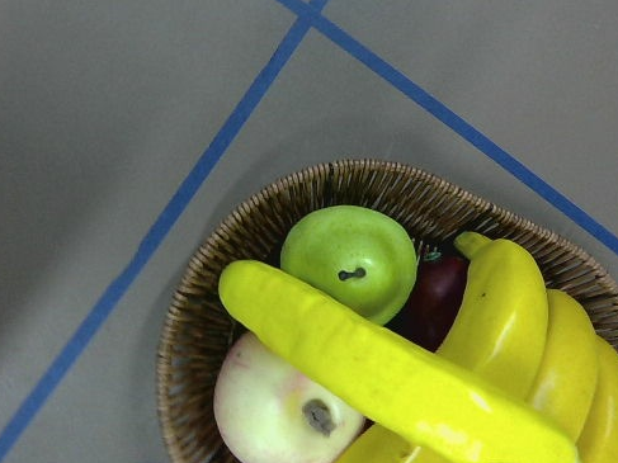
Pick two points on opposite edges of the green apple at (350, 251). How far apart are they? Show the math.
Actual size ≈ 7.2 cm
Edges: (298, 221), (412, 287)
Size in the image = √((412 − 298)² + (287 − 221)²) = 132 px
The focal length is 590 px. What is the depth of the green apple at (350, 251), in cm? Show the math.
Depth = focal length × actual size / size in the image = 590 × 7.2 / 132 = 32.2 cm
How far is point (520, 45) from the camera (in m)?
0.407
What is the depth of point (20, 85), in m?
0.341
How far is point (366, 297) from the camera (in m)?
0.307
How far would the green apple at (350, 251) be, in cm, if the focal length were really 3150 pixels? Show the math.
Depth = focal length × actual size / size in the image = 3150 × 7.2 / 132 = 171.8 cm
